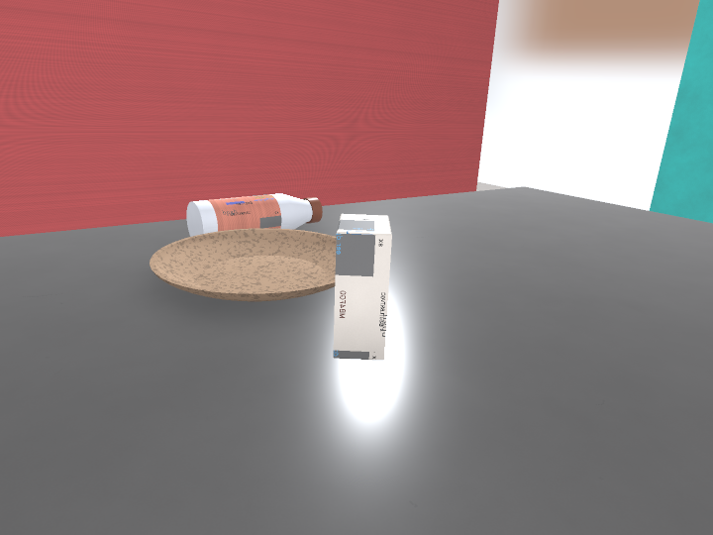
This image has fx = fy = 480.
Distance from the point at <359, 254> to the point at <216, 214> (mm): 258
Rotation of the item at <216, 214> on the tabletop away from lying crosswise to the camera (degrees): 38
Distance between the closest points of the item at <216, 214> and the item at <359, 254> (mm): 207
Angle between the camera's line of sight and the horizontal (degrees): 19
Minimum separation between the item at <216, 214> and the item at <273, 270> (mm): 8
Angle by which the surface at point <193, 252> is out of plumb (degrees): 60
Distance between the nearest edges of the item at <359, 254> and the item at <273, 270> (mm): 22
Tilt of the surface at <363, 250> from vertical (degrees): 0
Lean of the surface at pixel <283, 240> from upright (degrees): 58
